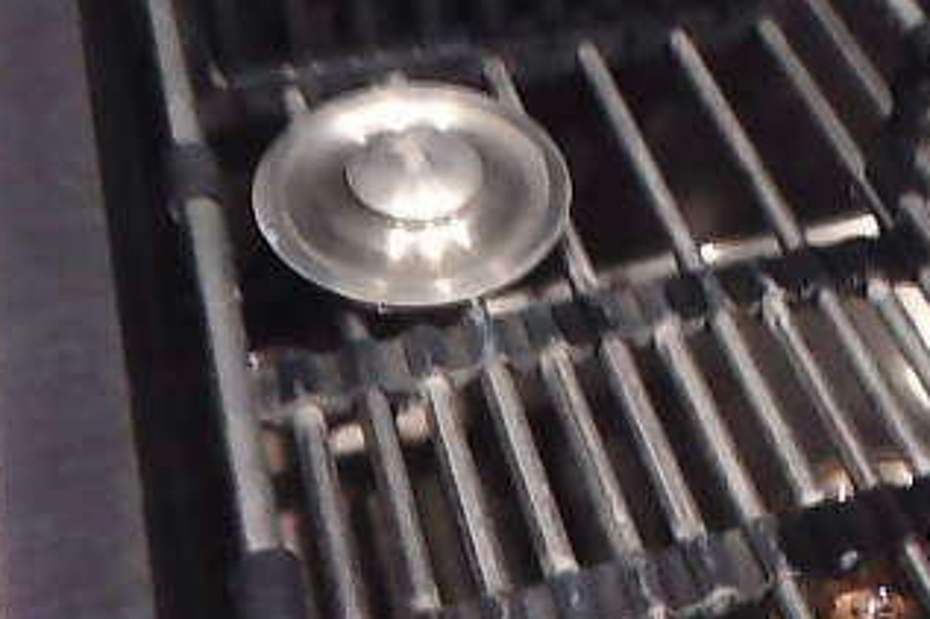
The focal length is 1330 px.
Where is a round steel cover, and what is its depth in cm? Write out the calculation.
Location: (403, 195)
Opposite edges: (253, 195), (567, 195)
Size in the image = 567 - 253 = 314 px
Actual size ≈ 8.6 cm
Distance = focal length × actual size / size in the image = 1330 × 8.6 / 314 = 36.4 cm
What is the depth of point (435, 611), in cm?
29.5
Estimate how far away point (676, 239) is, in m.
0.38
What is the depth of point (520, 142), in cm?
38.8
